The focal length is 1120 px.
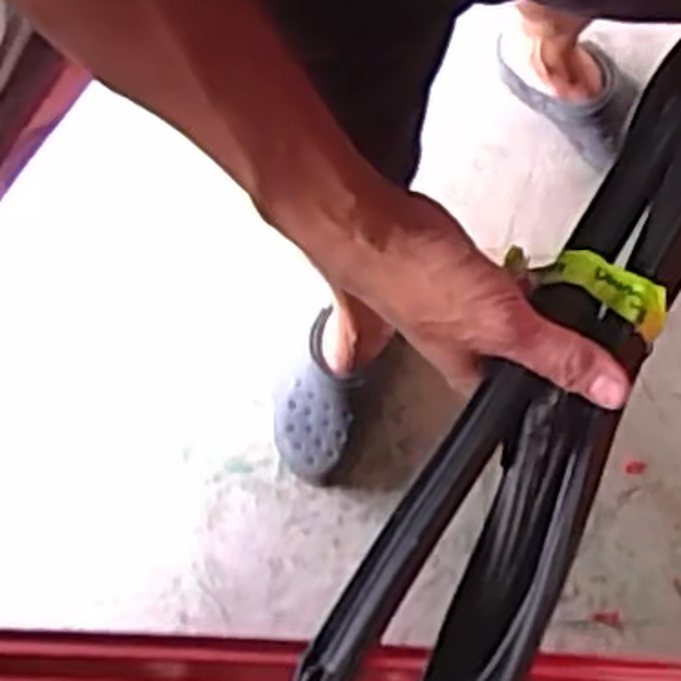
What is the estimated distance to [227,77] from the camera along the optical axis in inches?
18.40

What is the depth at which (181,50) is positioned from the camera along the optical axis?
457 millimetres

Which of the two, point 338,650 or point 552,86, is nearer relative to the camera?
point 338,650

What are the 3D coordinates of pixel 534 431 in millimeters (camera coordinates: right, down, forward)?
(89, 42, 510)

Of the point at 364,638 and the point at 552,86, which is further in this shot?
the point at 552,86

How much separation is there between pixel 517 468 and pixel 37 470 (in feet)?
2.813

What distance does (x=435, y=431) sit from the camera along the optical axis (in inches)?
50.62

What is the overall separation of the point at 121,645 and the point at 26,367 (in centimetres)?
42.8

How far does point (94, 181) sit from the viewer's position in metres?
1.247

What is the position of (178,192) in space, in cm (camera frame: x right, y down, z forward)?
(-17.9, -16.5, 126.9)

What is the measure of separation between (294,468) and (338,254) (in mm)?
798

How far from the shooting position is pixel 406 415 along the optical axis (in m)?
1.294

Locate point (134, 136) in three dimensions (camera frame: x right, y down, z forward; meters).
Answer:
(-0.222, -0.222, 1.242)

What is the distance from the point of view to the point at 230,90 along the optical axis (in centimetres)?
46.8

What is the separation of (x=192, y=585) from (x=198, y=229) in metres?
0.402

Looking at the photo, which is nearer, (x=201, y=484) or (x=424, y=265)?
(x=424, y=265)

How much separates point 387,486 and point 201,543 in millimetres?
220

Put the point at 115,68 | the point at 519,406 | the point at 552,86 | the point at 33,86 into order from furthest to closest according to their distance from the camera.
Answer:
the point at 552,86
the point at 33,86
the point at 519,406
the point at 115,68

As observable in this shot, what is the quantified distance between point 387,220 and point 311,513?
821mm

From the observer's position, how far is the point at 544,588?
0.514m

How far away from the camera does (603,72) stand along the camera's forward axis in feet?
4.101

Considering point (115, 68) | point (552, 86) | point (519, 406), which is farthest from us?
point (552, 86)

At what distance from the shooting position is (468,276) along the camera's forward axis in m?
0.501
